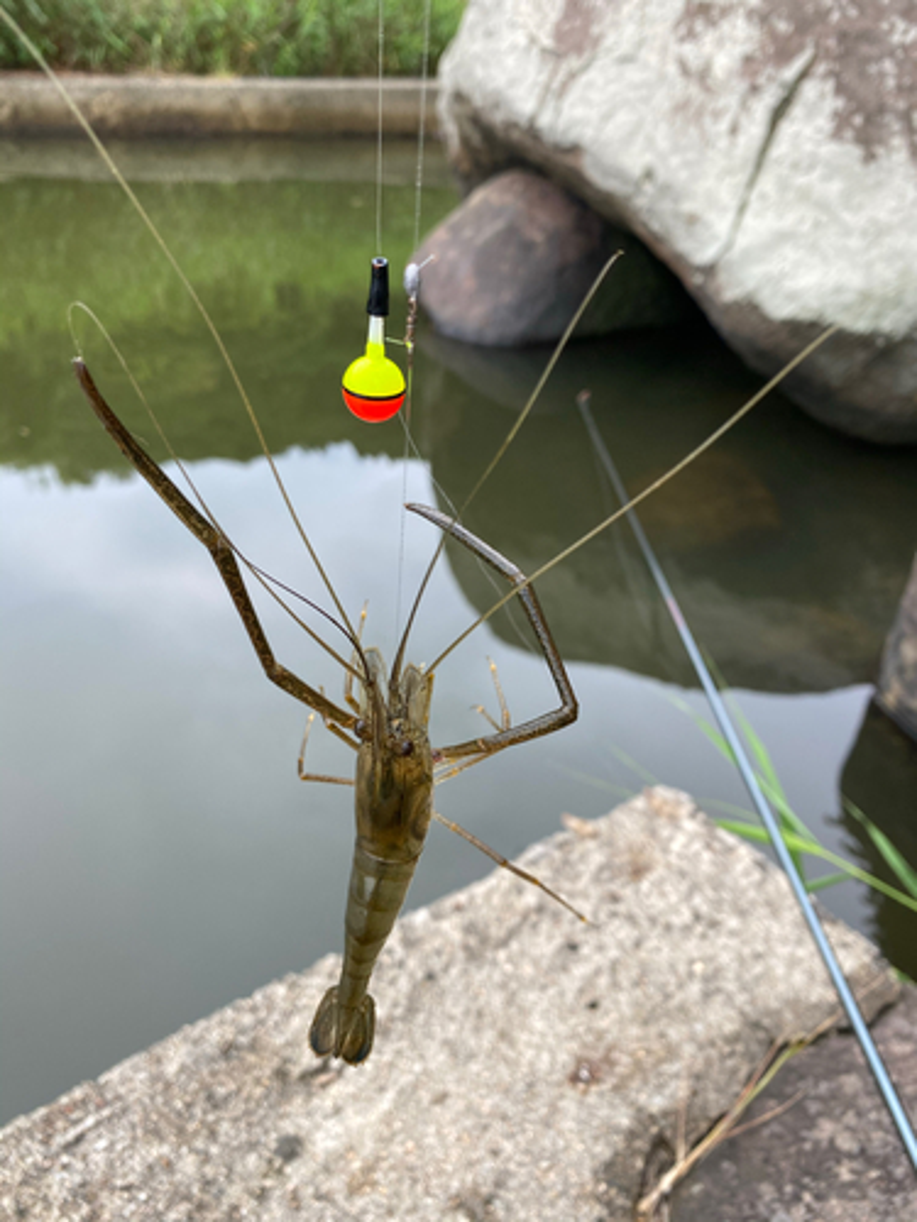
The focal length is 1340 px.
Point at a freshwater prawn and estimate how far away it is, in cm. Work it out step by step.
Pixel: (372, 741)
Endpoints: (79, 360), (368, 1054)
Span in the image = √((368 - 79)² + (1054 - 360)²) = 752 px
Real span ≈ 14.0 cm
Distance from the camera = focal length × real span / span in the image = 1340 × 14.0 / 752 = 24.9 cm
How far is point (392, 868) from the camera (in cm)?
25.4
